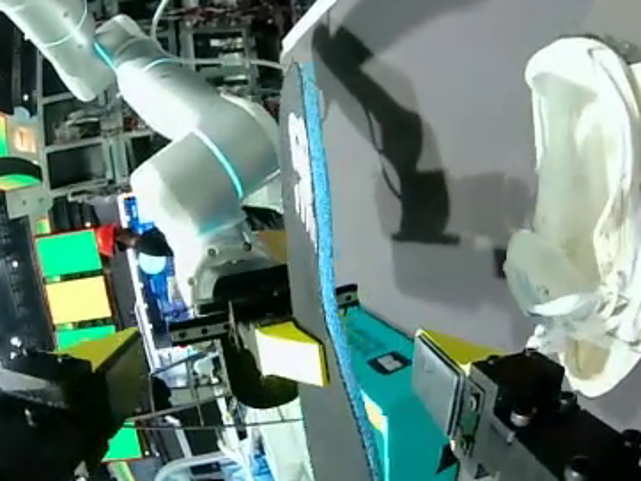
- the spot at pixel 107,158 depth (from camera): 1.911 m
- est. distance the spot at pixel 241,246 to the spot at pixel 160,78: 0.296 m
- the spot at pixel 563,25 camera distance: 0.242 m
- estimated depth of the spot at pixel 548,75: 0.183 m
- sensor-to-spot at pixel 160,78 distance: 0.451 m
